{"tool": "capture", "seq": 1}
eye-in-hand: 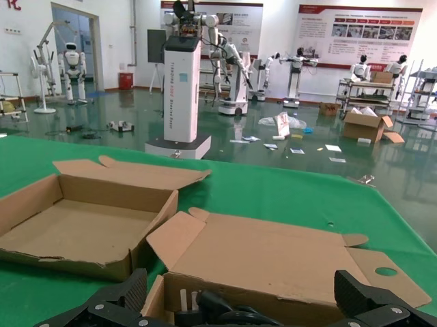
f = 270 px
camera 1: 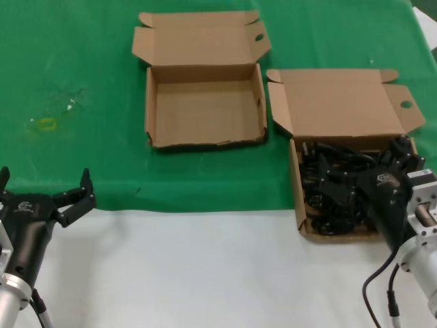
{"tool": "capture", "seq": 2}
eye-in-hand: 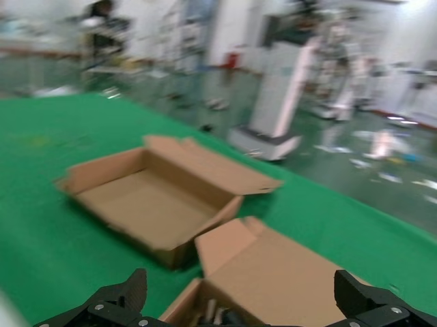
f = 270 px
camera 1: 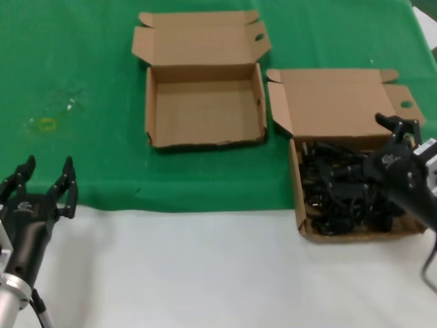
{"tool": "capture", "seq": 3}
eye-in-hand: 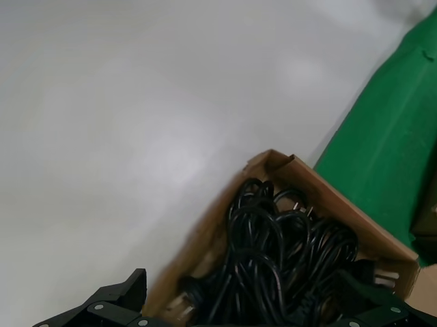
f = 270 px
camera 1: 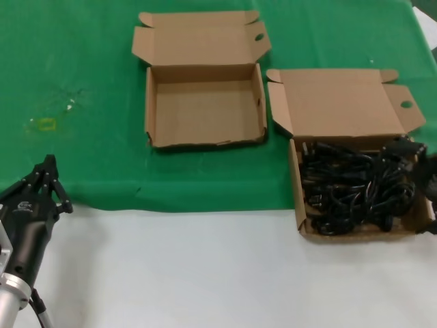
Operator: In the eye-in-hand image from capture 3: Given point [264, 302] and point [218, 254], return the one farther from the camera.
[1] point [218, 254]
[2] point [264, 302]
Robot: 1
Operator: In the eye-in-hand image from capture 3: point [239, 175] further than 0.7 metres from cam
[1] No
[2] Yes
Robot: 1
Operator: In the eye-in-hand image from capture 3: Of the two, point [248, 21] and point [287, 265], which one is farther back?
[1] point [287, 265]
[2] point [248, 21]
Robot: 2
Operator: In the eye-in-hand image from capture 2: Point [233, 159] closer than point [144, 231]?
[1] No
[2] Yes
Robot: 1
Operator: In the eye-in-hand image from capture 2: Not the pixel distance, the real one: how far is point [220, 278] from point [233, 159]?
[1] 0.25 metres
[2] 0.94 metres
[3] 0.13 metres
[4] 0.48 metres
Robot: 4
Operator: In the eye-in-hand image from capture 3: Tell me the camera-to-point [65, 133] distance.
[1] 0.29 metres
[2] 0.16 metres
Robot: 1
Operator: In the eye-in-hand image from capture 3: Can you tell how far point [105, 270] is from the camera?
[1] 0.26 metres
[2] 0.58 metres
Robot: 1
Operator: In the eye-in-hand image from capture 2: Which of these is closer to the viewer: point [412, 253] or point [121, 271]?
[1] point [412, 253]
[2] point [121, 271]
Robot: 2
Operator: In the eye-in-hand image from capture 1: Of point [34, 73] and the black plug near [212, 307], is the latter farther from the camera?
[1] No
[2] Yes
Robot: 1
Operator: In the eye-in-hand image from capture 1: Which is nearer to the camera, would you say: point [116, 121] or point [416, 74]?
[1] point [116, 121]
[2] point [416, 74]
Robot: 1
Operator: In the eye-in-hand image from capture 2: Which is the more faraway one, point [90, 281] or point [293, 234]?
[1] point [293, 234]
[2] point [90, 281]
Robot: 1
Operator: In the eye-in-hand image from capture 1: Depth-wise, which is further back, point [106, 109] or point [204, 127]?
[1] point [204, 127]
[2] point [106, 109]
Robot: 2
